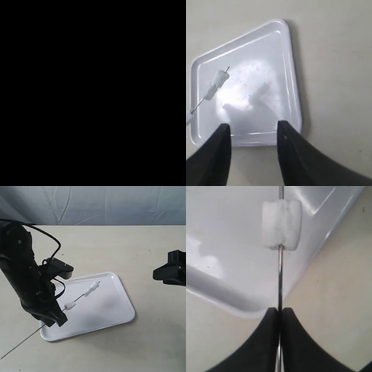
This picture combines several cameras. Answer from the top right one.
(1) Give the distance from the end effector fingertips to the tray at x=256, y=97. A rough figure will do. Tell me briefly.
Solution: Distance from the fingertips to the tray at x=256, y=97: 21 centimeters.
